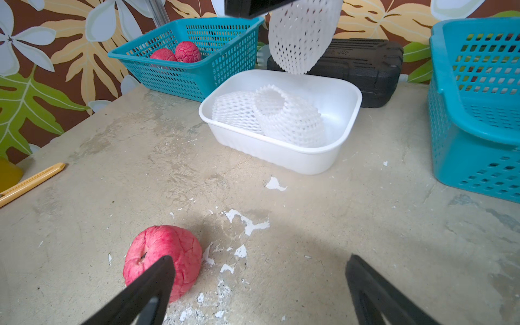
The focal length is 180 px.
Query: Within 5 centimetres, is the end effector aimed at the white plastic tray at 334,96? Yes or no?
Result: no
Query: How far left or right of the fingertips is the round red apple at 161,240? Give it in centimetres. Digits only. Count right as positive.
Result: -9.5
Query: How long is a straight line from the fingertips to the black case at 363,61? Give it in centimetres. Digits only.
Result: 36.0
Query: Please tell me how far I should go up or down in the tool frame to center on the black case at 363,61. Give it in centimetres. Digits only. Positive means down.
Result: -9.2
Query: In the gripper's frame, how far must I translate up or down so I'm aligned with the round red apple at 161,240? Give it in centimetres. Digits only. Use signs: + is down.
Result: 5.4
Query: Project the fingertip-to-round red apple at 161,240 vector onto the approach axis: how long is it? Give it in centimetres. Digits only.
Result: 6.2
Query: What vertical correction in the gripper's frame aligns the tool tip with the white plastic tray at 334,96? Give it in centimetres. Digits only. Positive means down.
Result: -4.2
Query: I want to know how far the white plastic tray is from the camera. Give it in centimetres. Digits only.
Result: 31.0
